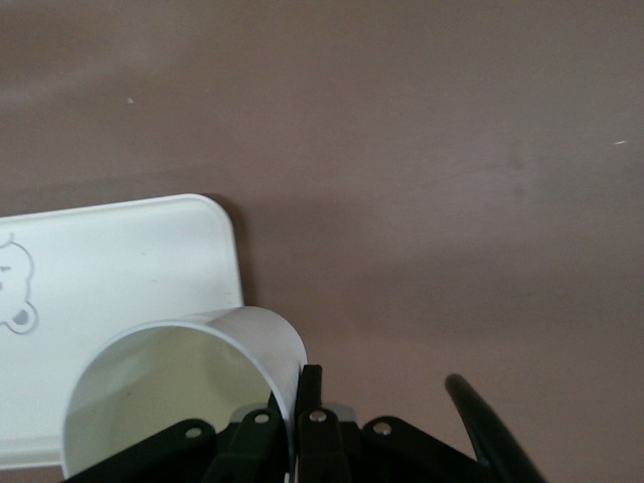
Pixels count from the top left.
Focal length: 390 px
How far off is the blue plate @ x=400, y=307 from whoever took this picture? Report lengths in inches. Not in the image.
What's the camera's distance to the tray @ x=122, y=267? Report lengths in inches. 13.0
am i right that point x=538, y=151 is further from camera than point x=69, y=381 Nope.
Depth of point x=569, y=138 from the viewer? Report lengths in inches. 11.5
